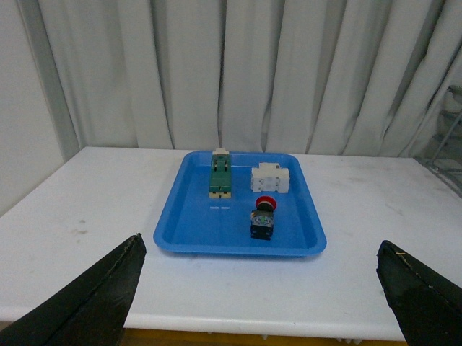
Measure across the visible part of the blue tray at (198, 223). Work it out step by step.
Physical size ≈ 25.7 cm
Opposite edges: (166, 201), (313, 205)
Size in pixels = √((313 - 166)² + (205 - 201)²) = 147 px
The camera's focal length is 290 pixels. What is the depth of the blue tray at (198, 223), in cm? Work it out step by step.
Depth = focal length · physical size / size in pixels = 290 · 25.7 / 147 = 50.7 cm
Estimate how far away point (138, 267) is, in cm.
9.6
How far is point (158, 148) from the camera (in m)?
0.76
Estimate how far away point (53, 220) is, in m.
0.51
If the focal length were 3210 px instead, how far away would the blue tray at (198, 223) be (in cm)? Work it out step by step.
Depth = focal length · physical size / size in pixels = 3210 · 25.7 / 147 = 561.2 cm
